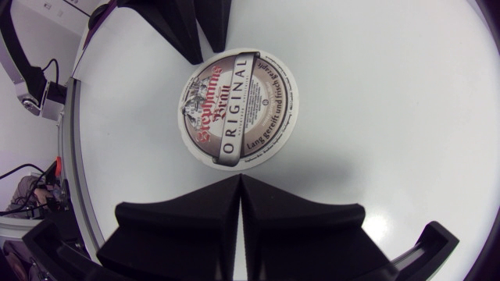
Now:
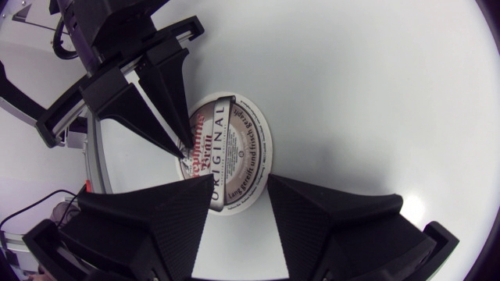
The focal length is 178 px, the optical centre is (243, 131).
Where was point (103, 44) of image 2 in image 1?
out of view
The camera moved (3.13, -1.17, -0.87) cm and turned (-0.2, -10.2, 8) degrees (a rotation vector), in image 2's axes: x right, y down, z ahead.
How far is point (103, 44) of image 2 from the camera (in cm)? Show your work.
Match in image 1: out of view, so can't triangulate
Depth ≈ 7.3 cm
